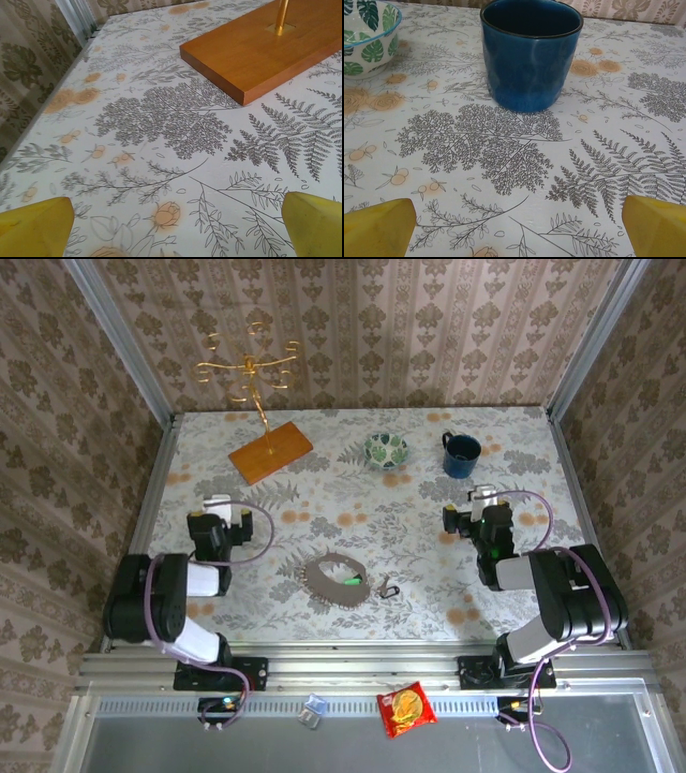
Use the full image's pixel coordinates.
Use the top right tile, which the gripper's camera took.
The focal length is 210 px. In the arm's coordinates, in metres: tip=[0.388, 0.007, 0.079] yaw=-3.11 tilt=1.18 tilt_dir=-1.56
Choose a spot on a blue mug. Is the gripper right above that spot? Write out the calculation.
Blue mug: pixel (530, 51)
Where the gripper would land: (513, 244)
Error right in the picture ≈ 0.010 m
Error up in the picture ≈ 0.116 m
Picture right, in the arm's axes = (cos(yaw), sin(yaw)) = (cos(-3.11), sin(-3.11)) = (-1.000, -0.032)
Picture up, in the arm's axes = (-sin(yaw), cos(yaw)) = (0.032, -1.000)
Move = error right × picture right + error up × picture up = 0.010 × (-1.000, -0.032) + 0.116 × (0.032, -1.000) = (-0.006, -0.116) m
New position = tip + move = (0.388, 0.007) + (-0.006, -0.116) = (0.382, -0.109) m
Length of the move = √((-0.006)² + (-0.116)²) = 0.116 m
Lined up (within 0.02 m)? 0.116 ≥ 0.02, so no
